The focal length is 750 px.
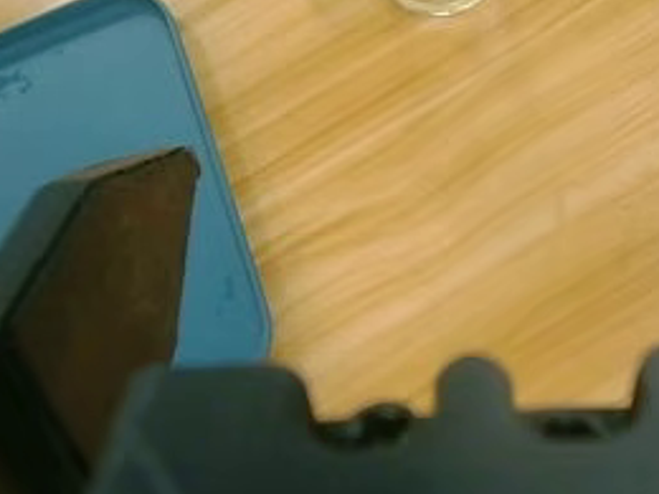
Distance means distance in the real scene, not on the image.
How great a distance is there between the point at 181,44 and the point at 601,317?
263mm

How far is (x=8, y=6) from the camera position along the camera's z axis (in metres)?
0.466

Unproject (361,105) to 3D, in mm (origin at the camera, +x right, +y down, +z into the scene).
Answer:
(16, -75, 396)

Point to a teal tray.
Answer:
(57, 155)

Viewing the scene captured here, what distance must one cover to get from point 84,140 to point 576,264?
27.0cm

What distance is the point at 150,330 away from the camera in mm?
114

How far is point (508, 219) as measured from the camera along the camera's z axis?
363mm

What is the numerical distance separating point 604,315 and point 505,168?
87 mm

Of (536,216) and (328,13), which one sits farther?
(328,13)

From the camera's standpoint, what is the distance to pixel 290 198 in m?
0.398

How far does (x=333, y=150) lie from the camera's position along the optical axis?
1.300ft

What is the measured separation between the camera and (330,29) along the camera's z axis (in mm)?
408

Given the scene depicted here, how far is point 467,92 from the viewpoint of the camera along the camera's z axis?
14.99 inches

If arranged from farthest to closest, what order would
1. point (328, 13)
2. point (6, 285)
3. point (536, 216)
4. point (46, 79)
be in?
point (46, 79), point (328, 13), point (536, 216), point (6, 285)

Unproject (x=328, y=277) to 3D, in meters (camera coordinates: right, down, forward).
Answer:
(0.000, 0.015, 0.385)

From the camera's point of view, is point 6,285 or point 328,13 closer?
point 6,285

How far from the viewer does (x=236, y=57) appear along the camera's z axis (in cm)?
42.1

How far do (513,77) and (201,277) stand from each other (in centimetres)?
18.9
